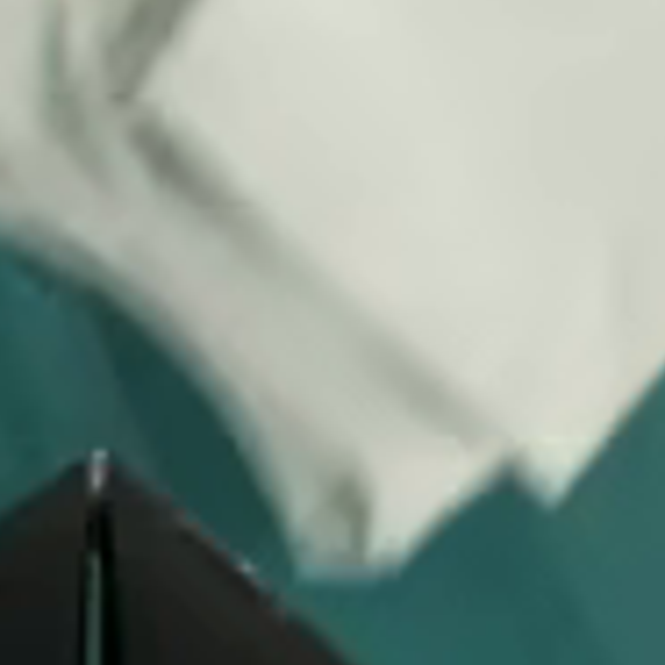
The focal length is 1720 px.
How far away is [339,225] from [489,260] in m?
0.037

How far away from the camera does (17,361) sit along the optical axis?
1.337ft

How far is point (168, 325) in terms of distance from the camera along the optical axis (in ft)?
1.358

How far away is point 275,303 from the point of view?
1.340 feet

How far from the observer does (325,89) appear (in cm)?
40.6

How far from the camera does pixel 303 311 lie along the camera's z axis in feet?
1.336

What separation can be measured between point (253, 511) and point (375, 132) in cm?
9.6

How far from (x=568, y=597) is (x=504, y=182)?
0.343 ft

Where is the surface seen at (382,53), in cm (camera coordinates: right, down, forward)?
(1.2, -6.7, 41.1)

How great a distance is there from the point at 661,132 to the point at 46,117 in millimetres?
149

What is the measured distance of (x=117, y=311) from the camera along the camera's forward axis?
414 mm

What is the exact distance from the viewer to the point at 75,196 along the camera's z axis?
0.409m

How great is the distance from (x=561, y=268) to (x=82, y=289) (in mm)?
114

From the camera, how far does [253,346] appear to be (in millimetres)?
411

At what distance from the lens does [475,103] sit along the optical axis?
1.366 feet

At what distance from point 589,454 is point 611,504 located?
1.4cm

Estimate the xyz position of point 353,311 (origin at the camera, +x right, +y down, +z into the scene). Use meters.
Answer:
(0.005, -0.005, 0.406)

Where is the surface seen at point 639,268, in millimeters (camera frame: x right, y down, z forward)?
(73, -16, 425)
